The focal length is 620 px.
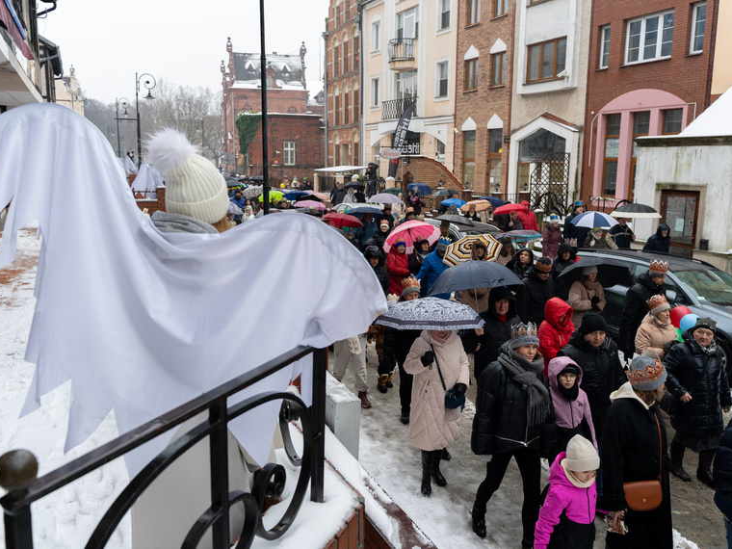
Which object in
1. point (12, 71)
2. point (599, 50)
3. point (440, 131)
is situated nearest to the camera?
point (12, 71)

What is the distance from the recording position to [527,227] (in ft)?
50.9

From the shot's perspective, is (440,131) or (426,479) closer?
(426,479)

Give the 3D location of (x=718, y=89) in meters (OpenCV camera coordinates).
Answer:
(10.62, -5.58, 18.55)

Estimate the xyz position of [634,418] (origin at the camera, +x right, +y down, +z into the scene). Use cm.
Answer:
(196, 105, 452)

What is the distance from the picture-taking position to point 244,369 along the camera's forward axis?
230 centimetres

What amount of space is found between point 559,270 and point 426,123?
26.5 meters

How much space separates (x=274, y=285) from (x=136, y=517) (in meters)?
1.11

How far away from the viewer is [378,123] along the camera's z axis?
4000cm

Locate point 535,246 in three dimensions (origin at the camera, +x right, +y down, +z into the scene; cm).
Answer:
(459, -77, 1677)

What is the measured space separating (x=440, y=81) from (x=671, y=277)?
26.6 metres

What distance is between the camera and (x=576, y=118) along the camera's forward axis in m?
24.4

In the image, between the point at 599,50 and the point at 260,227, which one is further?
the point at 599,50

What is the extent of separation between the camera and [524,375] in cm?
500

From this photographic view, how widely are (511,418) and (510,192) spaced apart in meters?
24.5

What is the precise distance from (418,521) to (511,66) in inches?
1016

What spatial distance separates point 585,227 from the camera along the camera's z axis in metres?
14.0

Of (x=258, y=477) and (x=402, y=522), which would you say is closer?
(x=258, y=477)

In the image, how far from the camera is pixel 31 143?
6.65 feet

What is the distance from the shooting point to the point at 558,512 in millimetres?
4224

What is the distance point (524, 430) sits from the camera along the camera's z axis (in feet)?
16.3

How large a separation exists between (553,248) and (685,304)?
15.3 ft

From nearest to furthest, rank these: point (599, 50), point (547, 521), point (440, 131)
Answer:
point (547, 521)
point (599, 50)
point (440, 131)
